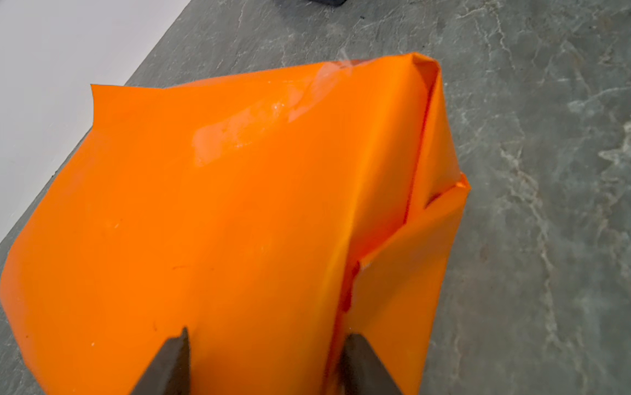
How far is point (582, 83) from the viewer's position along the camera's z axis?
0.173m

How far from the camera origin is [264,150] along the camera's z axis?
0.126 metres

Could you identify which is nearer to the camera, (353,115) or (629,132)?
(353,115)

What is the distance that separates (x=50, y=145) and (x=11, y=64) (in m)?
0.104

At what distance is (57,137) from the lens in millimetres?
444

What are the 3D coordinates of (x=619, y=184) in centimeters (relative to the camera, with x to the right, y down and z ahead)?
(10.6, -0.6, 15.1)

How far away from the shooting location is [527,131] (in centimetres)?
17.4

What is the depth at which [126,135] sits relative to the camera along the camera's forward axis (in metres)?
0.182

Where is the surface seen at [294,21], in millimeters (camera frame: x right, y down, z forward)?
(-19, -149, 319)

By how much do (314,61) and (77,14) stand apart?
1.218 ft

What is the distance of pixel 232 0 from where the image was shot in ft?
1.363

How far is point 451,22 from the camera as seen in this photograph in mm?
226

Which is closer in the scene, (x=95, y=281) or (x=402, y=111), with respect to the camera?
(x=402, y=111)

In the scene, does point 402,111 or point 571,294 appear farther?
point 571,294

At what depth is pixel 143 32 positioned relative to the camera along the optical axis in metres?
0.488

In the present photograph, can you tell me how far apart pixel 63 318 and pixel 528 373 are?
0.549ft

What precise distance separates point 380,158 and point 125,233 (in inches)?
4.21

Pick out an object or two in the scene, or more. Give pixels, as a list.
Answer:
- shiny clear strip [260, 126]
